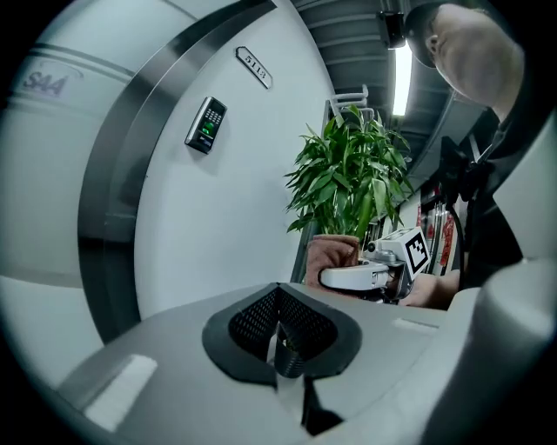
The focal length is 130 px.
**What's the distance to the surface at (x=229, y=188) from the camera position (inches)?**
roughly 19.5 in

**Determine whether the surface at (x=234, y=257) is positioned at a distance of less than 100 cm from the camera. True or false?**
true

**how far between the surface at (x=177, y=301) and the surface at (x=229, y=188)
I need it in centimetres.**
roughly 48.2 cm

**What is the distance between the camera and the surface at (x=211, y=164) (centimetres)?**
roughly 41.5 cm

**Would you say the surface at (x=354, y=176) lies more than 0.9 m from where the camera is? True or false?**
false

